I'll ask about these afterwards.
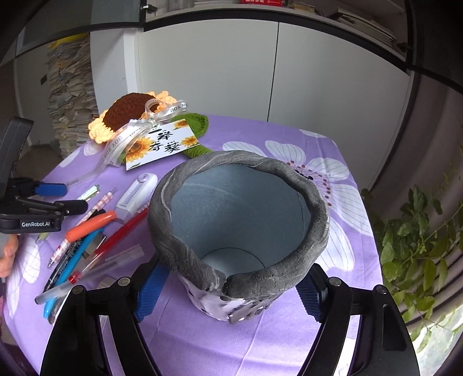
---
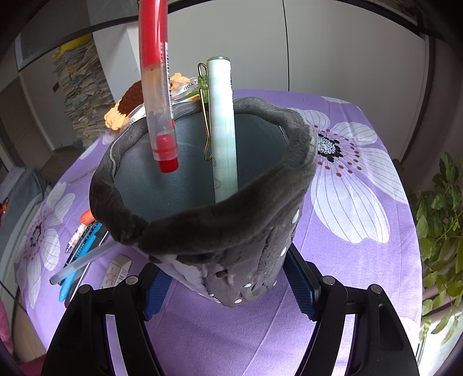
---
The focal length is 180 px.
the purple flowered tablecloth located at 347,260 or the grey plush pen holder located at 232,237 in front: grey plush pen holder
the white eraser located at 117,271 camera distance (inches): 4.6
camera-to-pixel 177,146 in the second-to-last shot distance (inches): 9.6
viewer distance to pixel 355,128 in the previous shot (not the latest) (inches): 20.2
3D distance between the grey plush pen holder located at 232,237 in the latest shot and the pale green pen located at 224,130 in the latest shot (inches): 1.5
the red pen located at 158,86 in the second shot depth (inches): 1.9
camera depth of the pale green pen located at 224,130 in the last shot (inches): 2.4
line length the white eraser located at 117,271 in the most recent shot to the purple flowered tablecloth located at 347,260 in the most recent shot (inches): 7.2
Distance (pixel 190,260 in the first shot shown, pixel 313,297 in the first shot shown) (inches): 2.4
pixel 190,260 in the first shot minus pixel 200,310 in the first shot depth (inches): -2.4
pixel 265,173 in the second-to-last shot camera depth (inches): 3.5
